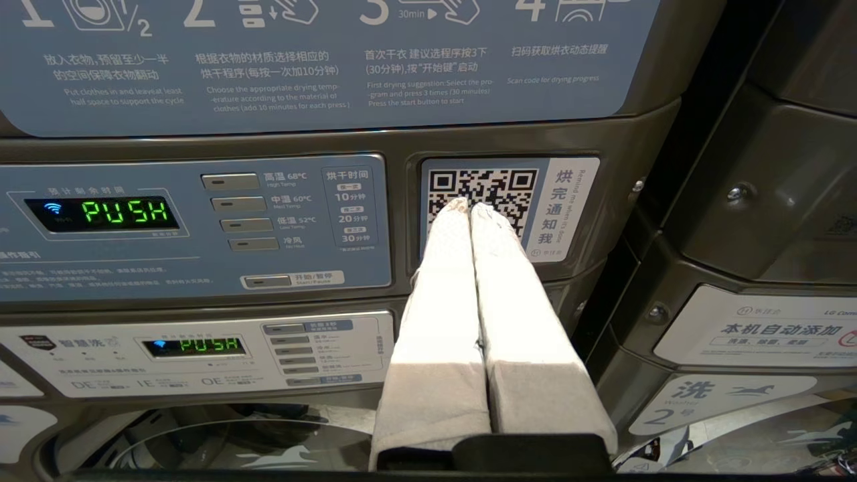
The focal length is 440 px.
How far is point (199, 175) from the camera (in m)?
0.221
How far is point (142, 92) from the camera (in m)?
0.189
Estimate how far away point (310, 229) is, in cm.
25.4
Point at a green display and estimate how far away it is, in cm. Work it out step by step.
Position in the image: (123, 212)
Edge pixels: (35, 216), (172, 212)
Size in pixels = √((172 - 35)² + (216 - 212)²) = 137 px
Real size ≈ 7.0 cm
Distance = focal length · real size / size in pixels = 440 · 7.0 / 137 = 22.5 cm
